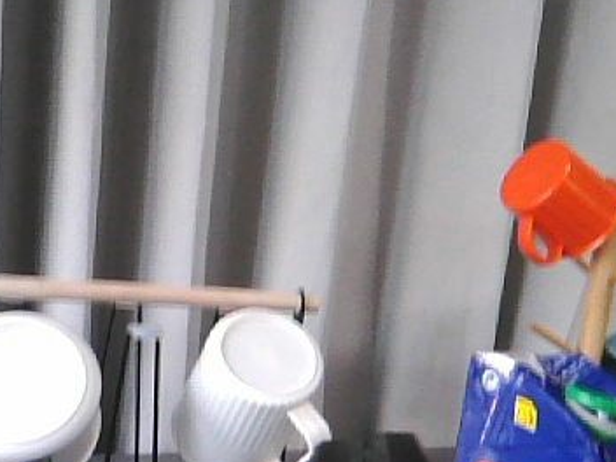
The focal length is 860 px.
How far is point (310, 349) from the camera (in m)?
0.543
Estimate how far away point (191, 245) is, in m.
0.701
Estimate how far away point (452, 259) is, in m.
0.808
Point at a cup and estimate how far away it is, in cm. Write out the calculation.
Pixel: (254, 378)
Edge pixels: (193, 372), (329, 433)
Apparent size = √((329 - 193)² + (433 - 372)²) = 149 px
True size ≈ 9.3 cm
Depth = focal length × true size / apparent size = 860 × 9.3 / 149 = 53.7 cm
